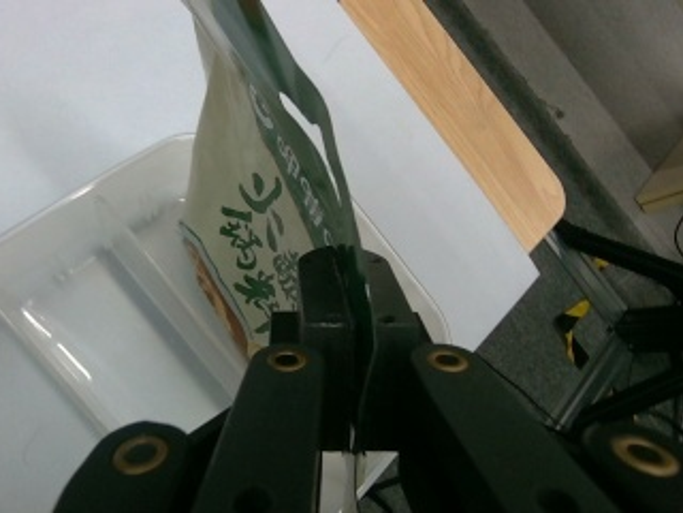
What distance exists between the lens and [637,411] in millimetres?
1039

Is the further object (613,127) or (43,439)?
(613,127)

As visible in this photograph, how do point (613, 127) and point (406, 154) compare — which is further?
point (613, 127)

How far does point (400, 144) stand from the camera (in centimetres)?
30.4

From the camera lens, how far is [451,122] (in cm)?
35.0

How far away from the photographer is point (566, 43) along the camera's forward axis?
1.378 meters

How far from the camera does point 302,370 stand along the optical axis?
0.069 metres

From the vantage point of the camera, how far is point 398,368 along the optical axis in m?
0.079

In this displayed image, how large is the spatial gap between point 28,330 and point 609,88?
160.2 cm

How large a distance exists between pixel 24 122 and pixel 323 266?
0.200 m

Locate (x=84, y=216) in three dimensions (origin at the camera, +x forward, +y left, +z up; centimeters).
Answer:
(19.2, 11.2, 1.7)

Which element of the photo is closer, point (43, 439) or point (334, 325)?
point (334, 325)

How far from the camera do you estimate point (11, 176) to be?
0.206 meters

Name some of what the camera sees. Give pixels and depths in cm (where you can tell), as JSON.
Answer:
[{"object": "pouch", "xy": [252, 201]}, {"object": "bin", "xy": [7, 321], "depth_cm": 18.8}]

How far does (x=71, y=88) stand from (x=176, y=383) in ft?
0.524

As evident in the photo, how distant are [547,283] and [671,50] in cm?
98.9

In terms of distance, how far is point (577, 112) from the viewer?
1333mm

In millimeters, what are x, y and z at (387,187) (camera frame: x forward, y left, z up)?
(292, -28, 43)
